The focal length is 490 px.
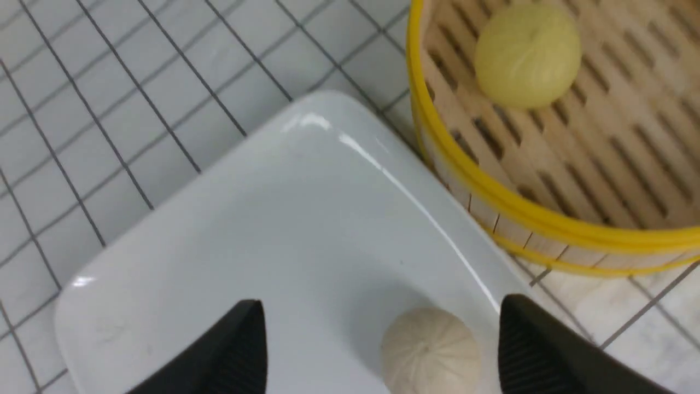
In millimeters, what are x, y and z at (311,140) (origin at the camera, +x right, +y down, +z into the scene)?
(-31, -42, 321)

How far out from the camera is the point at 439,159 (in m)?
0.253

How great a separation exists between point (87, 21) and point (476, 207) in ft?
1.125

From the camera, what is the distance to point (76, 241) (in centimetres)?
33.8

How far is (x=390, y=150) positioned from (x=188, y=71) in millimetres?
167

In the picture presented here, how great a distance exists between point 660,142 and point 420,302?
0.498 ft

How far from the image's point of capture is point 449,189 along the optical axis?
28.1 centimetres

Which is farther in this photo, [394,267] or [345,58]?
[345,58]

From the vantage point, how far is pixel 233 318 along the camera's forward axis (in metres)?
0.104

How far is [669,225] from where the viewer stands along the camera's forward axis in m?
0.247

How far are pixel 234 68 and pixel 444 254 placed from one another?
0.658 feet

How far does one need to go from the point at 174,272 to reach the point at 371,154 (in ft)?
0.474

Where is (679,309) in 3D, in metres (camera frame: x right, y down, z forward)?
(0.167, 0.054, 0.261)

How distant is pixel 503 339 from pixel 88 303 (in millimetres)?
283

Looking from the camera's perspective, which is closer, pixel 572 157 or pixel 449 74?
pixel 572 157

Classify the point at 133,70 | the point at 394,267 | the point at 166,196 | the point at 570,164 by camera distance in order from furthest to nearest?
the point at 133,70
the point at 166,196
the point at 394,267
the point at 570,164

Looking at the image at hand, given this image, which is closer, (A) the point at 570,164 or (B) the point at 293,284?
(A) the point at 570,164

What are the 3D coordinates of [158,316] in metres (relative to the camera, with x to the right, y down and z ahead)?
(-0.124, 0.068, 0.307)

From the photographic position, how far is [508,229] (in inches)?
9.78

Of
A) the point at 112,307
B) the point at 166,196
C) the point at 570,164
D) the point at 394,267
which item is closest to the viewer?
the point at 570,164

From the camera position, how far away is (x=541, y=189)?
26.3cm

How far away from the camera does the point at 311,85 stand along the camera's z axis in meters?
0.338

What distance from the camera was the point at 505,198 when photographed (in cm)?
22.7
